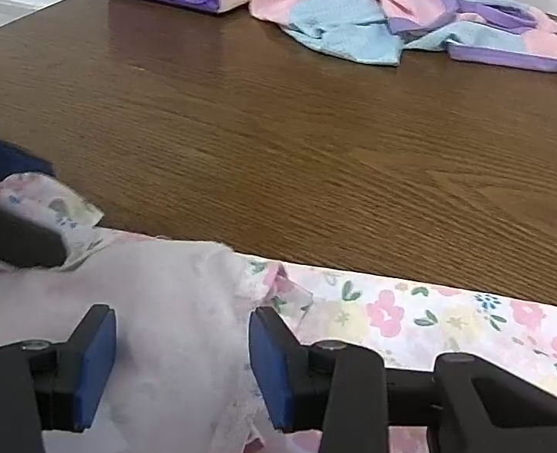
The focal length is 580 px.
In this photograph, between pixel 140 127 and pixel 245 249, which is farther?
pixel 140 127

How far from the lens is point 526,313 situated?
192mm

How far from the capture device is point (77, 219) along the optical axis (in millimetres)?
206

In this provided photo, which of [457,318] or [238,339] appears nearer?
[238,339]

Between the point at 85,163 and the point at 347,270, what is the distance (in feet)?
0.462

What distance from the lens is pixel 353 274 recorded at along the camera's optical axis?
0.210 metres

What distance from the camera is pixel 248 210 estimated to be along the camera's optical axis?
25.3 centimetres

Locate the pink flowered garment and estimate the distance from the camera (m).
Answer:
(496, 339), 0.180 m

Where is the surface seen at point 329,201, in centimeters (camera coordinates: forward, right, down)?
(25.9, 2.3, -1.1)

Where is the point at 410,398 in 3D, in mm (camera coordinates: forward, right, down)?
(91, 22, 28)

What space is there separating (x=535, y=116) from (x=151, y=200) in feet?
0.782

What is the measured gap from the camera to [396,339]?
18.4 cm

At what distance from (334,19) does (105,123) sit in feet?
0.614

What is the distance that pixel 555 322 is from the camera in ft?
0.614

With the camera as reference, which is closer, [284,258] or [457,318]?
[457,318]

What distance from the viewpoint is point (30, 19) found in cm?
43.8

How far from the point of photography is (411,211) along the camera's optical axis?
25.7 cm

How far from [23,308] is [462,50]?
1.114 feet
